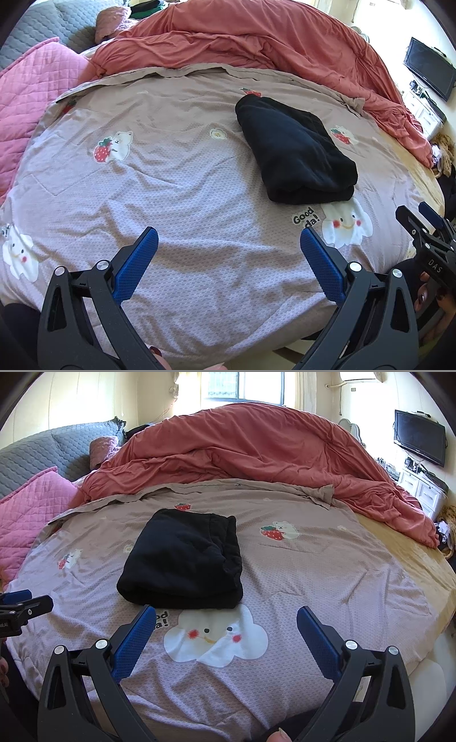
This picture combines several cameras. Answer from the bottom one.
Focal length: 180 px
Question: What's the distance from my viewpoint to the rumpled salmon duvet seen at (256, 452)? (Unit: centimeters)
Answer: Somewhere near 63.2 cm.

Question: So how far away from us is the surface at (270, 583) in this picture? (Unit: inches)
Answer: Depth: 11.3 in.

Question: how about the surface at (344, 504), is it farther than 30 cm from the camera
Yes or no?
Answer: Yes.

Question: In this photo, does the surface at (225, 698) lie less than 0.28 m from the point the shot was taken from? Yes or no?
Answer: Yes.

